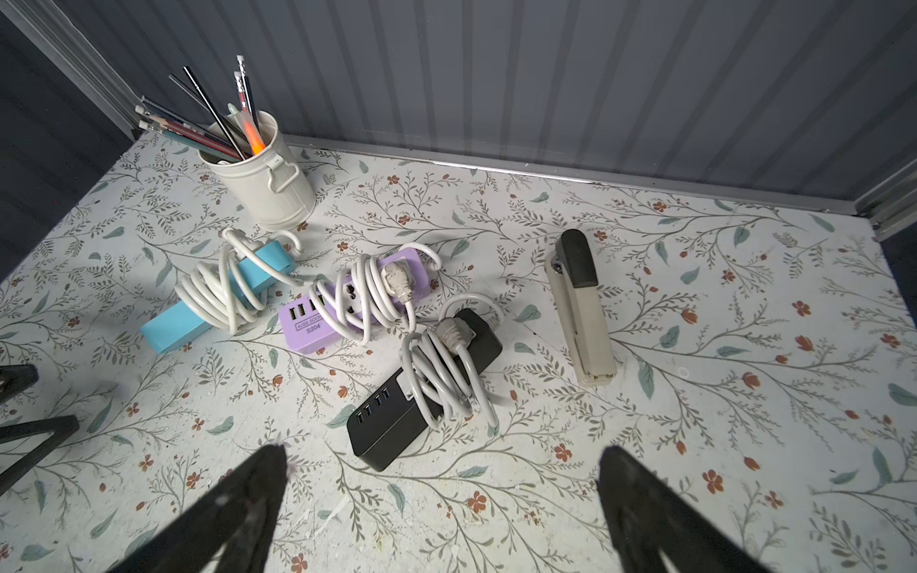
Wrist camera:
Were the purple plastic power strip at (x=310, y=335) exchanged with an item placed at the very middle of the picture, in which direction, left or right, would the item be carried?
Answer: left
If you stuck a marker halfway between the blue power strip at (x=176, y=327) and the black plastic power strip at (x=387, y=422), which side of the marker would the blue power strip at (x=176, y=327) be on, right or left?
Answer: left
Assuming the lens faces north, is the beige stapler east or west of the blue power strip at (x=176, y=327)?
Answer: east
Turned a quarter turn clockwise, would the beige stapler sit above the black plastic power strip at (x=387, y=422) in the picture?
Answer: no
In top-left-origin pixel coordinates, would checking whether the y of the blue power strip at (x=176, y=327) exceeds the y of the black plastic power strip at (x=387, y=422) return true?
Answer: no
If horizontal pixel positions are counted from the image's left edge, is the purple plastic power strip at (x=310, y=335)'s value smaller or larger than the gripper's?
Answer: smaller
